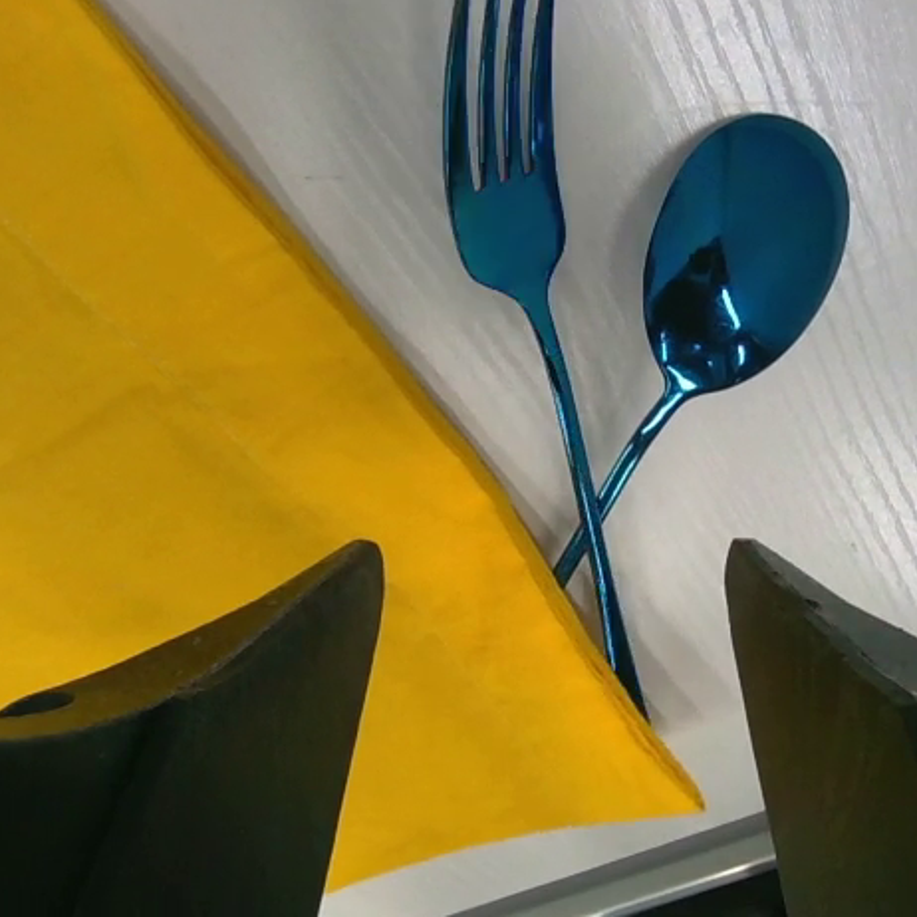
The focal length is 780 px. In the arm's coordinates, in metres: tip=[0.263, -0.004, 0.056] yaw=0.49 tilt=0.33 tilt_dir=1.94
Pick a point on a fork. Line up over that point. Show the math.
Fork: pixel (507, 217)
Where the gripper would land: (547, 436)
Offset right in the image: about -0.008 m
Offset up in the image: about 0.053 m
Image right, in the arm's axes = (cos(yaw), sin(yaw)) = (cos(0.49), sin(0.49)) = (0.882, 0.471)
Image up, in the arm's axes = (-sin(yaw), cos(yaw)) = (-0.471, 0.882)
Move = offset right * image right + offset up * image up = -0.008 * (0.882, 0.471) + 0.053 * (-0.471, 0.882) = (-0.032, 0.043) m
New position = tip + move = (0.263, -0.004) + (-0.032, 0.043) = (0.231, 0.039) m
Distance to move = sqrt((-0.032)^2 + 0.043^2) = 0.054 m
Lined up to begin with (within 0.02 m)? 0.054 >= 0.02, so no
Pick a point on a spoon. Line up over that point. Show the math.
Spoon: pixel (751, 233)
Where the gripper would land: (547, 436)
Offset right in the image: about 0.039 m
Offset up in the image: about 0.053 m
Image right, in the arm's axes = (cos(yaw), sin(yaw)) = (cos(0.49), sin(0.49)) = (0.882, 0.471)
Image up, in the arm's axes = (-sin(yaw), cos(yaw)) = (-0.471, 0.882)
Move = offset right * image right + offset up * image up = 0.039 * (0.882, 0.471) + 0.053 * (-0.471, 0.882) = (0.009, 0.065) m
New position = tip + move = (0.263, -0.004) + (0.009, 0.065) = (0.272, 0.061) m
Distance to move = sqrt(0.009^2 + 0.065^2) = 0.066 m
Lined up to begin with (within 0.02 m)? 0.066 >= 0.02, so no
